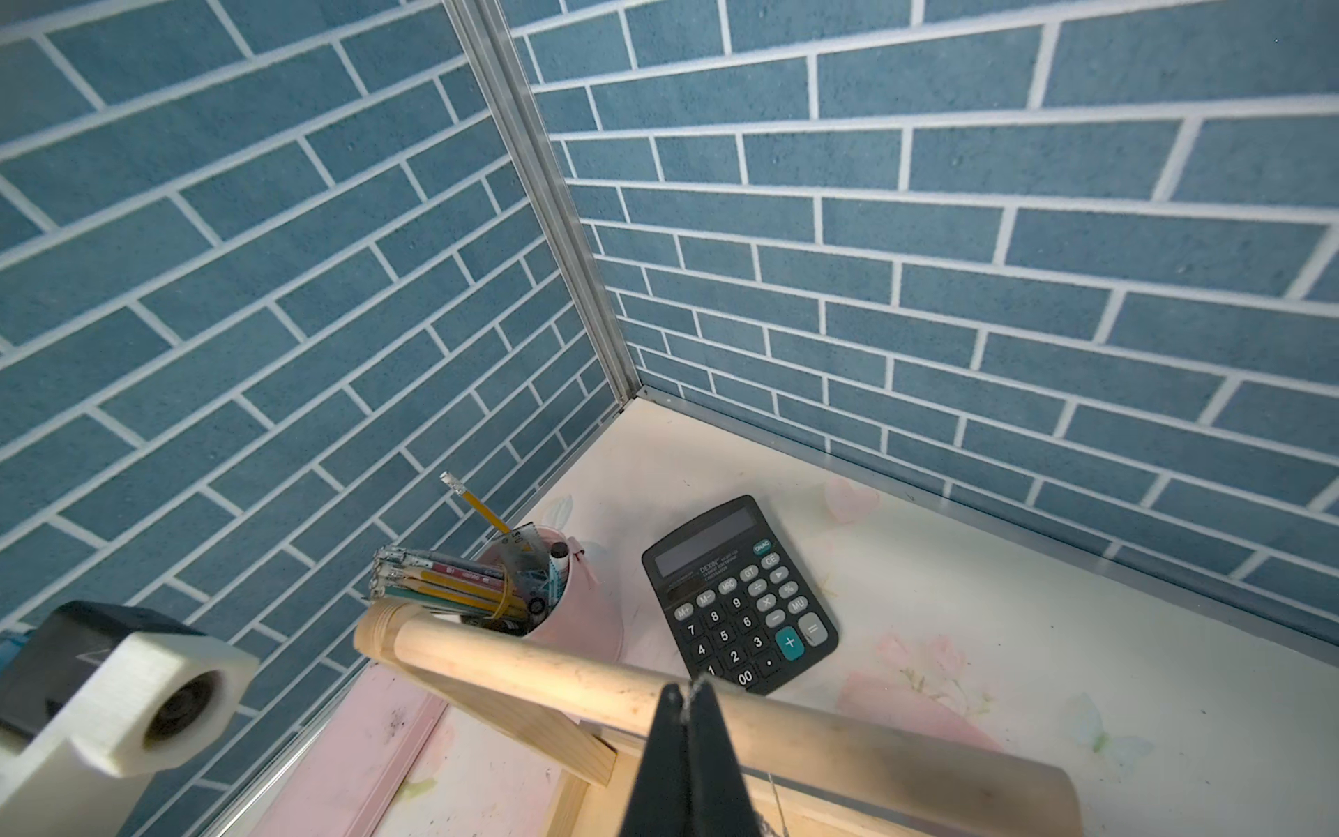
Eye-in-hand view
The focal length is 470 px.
### If the calculator got shoved away from the dowel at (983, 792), would it move to the right from the camera's view?
(A) no
(B) yes
A

### Is it accurate to tell a viewer of this photo that the calculator sits on the right side of the dowel?
(A) no
(B) yes
A

### If depth keying removed only the more distant of the dowel and the calculator, would the calculator disappear from the picture?
(A) no
(B) yes
B

### Which of the calculator or the dowel could the wrist camera touch with a longer straight move?
(A) the dowel
(B) the calculator
B

